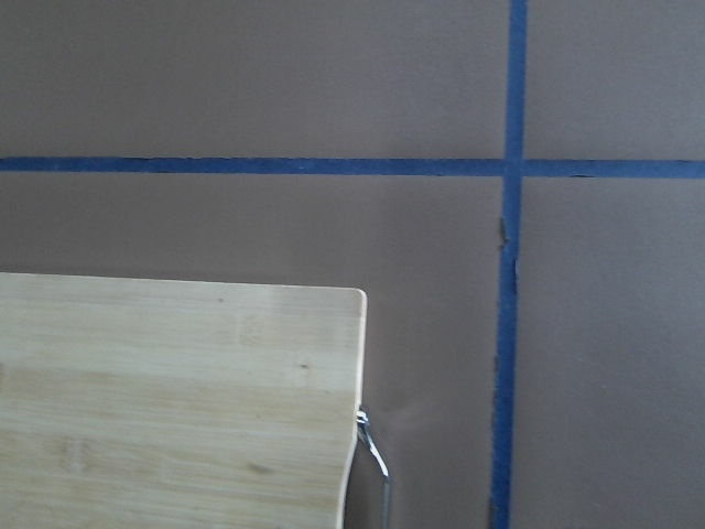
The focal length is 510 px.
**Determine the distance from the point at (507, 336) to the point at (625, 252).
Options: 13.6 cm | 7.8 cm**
7.8 cm

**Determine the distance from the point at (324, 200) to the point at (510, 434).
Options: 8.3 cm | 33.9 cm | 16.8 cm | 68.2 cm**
16.8 cm

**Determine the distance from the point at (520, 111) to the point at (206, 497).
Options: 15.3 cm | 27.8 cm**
27.8 cm

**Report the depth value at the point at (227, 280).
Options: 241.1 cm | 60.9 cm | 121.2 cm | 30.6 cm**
30.6 cm

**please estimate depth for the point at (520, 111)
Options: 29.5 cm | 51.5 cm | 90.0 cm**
29.5 cm

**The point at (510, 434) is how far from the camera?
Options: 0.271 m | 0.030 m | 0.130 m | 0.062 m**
0.271 m

